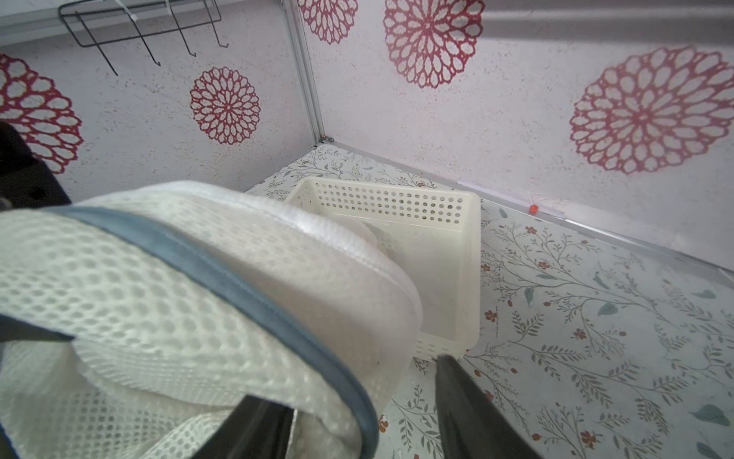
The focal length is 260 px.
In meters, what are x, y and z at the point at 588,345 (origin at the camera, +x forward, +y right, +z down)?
(0.329, 0.289, 0.145)

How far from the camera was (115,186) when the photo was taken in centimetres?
54.5

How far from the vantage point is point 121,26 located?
0.452 m

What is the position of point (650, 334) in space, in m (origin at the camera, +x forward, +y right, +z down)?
(0.329, 0.369, 0.132)

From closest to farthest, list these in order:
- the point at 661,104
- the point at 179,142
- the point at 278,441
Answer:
the point at 278,441 → the point at 661,104 → the point at 179,142

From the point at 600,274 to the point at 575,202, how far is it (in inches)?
6.00

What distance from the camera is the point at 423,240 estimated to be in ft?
1.580

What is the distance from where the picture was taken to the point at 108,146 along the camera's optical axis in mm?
513

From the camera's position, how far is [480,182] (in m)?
0.589

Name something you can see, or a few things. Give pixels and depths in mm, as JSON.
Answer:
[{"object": "white perforated basket", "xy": [397, 207], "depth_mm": 500}]

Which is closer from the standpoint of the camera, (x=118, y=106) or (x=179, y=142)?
(x=118, y=106)

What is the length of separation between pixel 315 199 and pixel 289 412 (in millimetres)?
495

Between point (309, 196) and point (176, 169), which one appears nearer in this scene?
point (309, 196)

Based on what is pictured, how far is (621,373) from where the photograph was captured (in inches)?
11.99

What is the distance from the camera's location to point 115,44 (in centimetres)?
46.7

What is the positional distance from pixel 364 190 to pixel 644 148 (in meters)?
0.447

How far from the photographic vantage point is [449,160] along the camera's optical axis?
61.2 centimetres

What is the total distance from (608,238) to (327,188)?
20.22 inches
